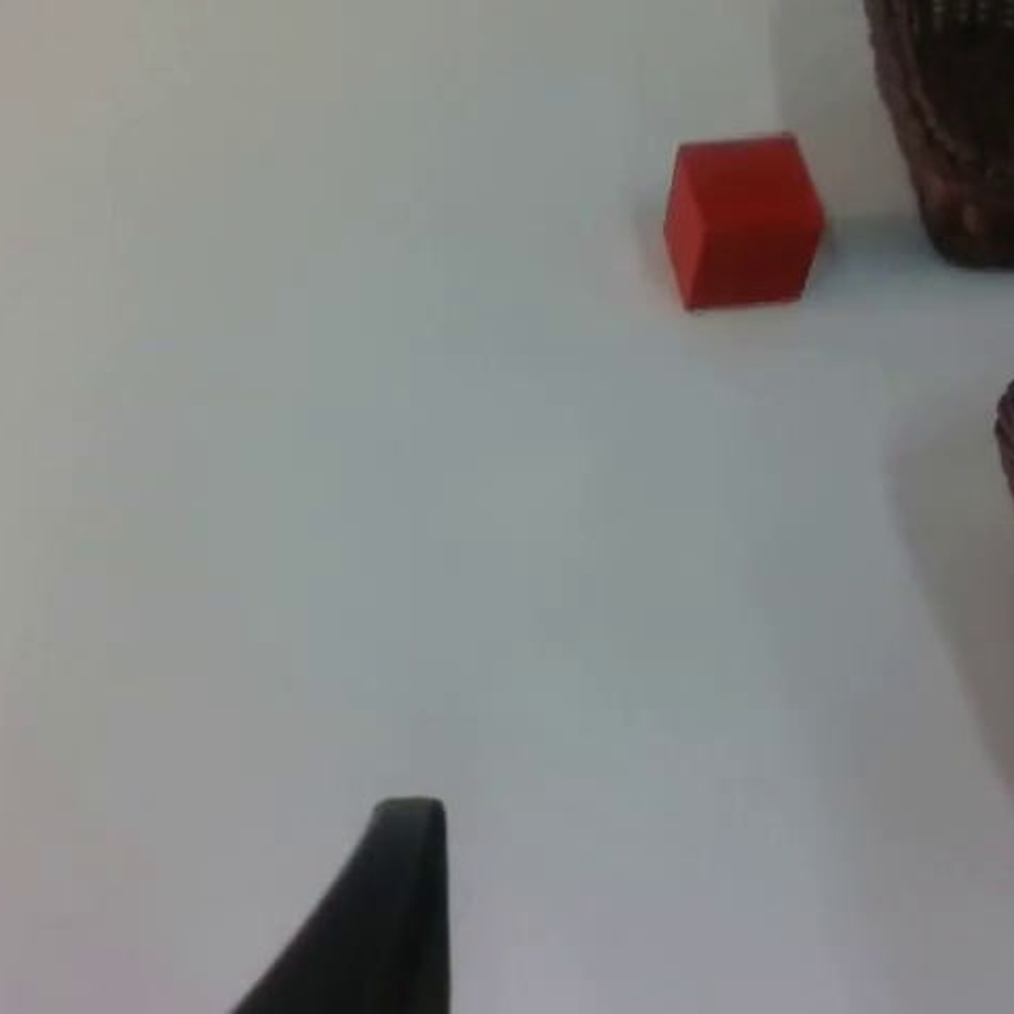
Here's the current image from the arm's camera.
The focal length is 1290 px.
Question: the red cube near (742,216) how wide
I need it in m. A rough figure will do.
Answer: 0.07 m

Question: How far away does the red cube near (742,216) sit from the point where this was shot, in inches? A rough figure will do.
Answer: 20 in

